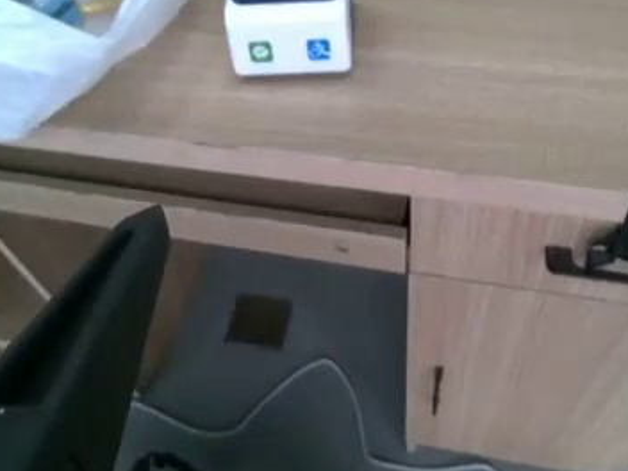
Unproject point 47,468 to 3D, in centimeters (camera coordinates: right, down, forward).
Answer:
(-3.2, 2.8, 7.1)

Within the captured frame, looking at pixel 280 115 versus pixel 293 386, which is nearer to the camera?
pixel 280 115

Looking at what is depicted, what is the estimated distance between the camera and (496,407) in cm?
78.5

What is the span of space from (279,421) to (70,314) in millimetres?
1038

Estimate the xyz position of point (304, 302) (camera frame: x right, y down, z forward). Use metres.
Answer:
(-0.018, 0.137, 1.198)

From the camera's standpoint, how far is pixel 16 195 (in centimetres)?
60.9

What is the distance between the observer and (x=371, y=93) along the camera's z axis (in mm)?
472

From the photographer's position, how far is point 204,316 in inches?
47.52

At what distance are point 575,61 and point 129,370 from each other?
0.48m

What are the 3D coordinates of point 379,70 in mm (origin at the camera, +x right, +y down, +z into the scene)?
(55, -138, 489)

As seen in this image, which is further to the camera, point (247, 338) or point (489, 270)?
point (247, 338)

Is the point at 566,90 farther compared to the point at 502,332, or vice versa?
the point at 502,332

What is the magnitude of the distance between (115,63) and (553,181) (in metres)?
0.35

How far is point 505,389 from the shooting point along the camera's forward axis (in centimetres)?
73.5

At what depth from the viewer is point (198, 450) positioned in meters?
1.06

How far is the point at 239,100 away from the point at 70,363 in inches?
16.47

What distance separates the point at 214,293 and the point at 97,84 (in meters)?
0.77

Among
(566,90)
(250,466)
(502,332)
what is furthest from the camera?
(250,466)

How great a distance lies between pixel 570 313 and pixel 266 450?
0.68 m

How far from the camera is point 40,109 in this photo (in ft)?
1.43

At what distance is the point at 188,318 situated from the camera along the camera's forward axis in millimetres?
1210

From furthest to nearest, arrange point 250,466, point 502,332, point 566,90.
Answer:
1. point 250,466
2. point 502,332
3. point 566,90

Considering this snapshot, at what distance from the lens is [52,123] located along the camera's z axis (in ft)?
1.58
